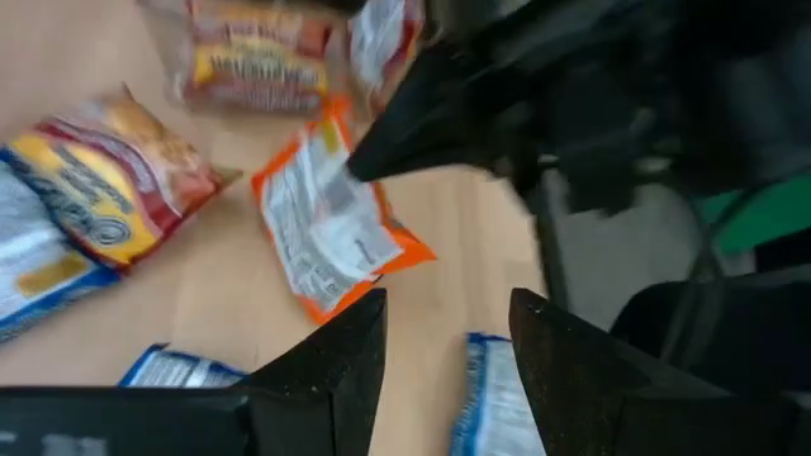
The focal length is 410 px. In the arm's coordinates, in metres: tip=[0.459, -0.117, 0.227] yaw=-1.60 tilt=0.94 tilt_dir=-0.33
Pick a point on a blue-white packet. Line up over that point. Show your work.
Blue-white packet: at (494, 430)
Where the gripper would land: (305, 410)
Offset right in the image: about 0.133 m
Offset up in the image: about -0.011 m
Image right, in the arm's axes = (cos(yaw), sin(yaw)) = (cos(-1.60), sin(-1.60)) = (-0.029, -1.000)
Image up, in the arm's axes = (-sin(yaw), cos(yaw)) = (1.000, -0.029)
Move = offset right * image right + offset up * image up = 0.133 * (-0.029, -1.000) + (-0.011) * (1.000, -0.029) = (-0.015, -0.133) m
Target = tip + move = (0.459, -0.117) + (-0.015, -0.133) = (0.444, -0.250) m
Distance to move = sqrt((-0.015)^2 + (-0.133)^2) = 0.134 m
Lined up to begin with (within 0.02 m)? 0.134 >= 0.02, so no
